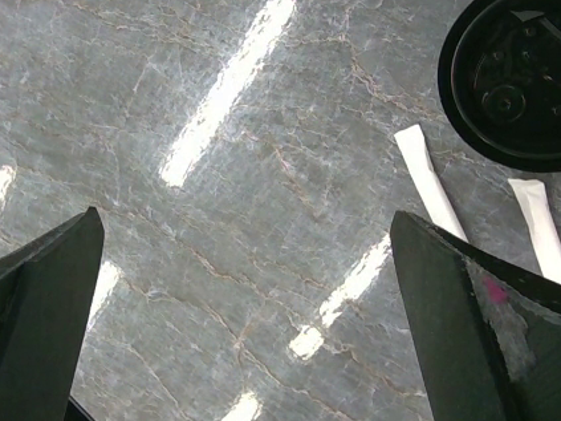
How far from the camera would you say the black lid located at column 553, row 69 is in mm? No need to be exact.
240

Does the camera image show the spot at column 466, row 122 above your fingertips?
yes

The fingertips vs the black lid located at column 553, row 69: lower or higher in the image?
lower

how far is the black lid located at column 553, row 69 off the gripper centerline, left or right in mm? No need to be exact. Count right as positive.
143

